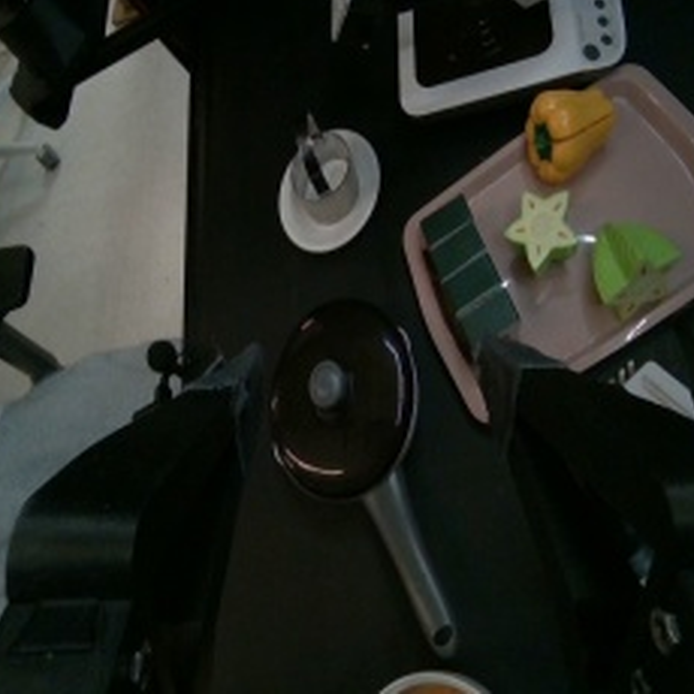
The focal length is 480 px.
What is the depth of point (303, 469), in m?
0.356
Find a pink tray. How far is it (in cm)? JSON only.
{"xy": [659, 167], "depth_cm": 36.9}
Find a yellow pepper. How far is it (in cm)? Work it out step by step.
Location: (562, 128)
Edges: (526, 135), (608, 135)
Span in pixels = 608 - 526 = 82 px
True span: about 6.2 cm
Distance = focal length * true span / span in pixels = 480 * 6.2 / 82 = 36.3 cm
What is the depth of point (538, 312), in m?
0.366
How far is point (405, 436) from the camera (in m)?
0.342
